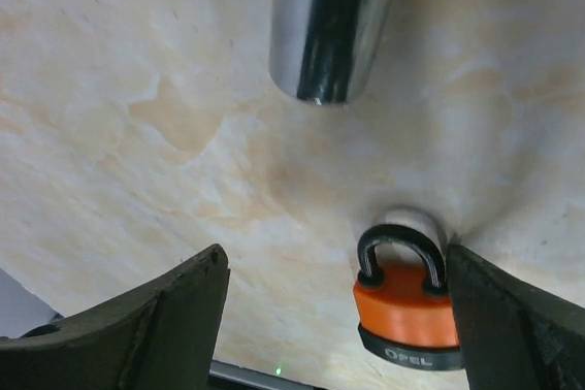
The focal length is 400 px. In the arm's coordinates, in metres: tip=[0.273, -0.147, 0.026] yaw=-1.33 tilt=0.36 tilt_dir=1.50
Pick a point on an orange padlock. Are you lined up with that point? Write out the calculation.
Orange padlock: at (407, 327)
Where the gripper would land: (351, 229)
Offset right in the image ≈ 0.030 m
Offset up in the image ≈ -0.025 m
Image right, in the arm's axes = (cos(yaw), sin(yaw)) = (cos(-1.33), sin(-1.33)) = (0.238, -0.971)
Image up, in the arm's axes = (-sin(yaw), cos(yaw)) = (0.971, 0.238)
Move = offset right * image right + offset up * image up = 0.030 * (0.238, -0.971) + (-0.025) * (0.971, 0.238) = (-0.017, -0.035) m
Target = tip + move = (0.273, -0.147) + (-0.017, -0.035) = (0.256, -0.182) m
Length of the move = sqrt((-0.017)^2 + (-0.035)^2) = 0.039 m
Lined up (within 0.02 m)? 0.039 >= 0.02, so no
